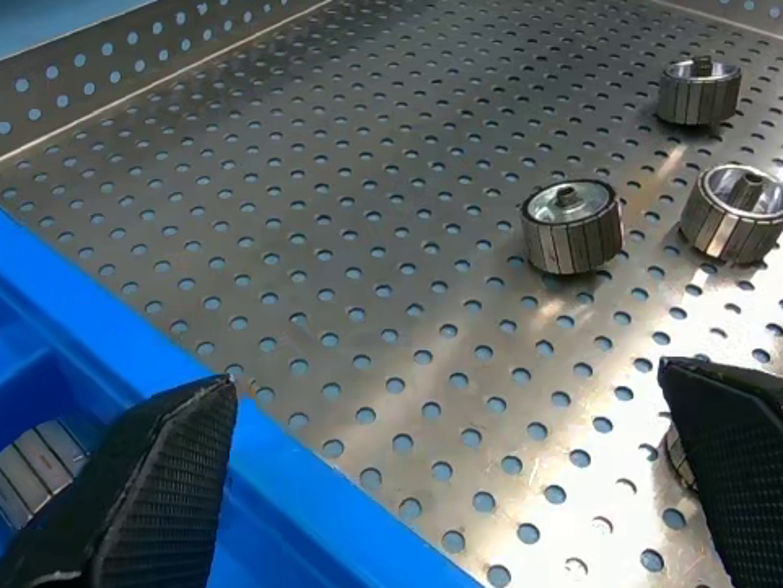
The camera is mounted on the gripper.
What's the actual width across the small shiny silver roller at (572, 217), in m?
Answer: 0.036m or so.
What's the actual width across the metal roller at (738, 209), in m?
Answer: 0.035m or so.
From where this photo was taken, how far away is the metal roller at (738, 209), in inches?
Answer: Maybe 9.8in.
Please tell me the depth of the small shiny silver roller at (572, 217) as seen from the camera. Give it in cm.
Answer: I'd estimate 24.4cm.
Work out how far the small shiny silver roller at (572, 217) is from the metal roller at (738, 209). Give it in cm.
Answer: Around 6.7cm, point to point.
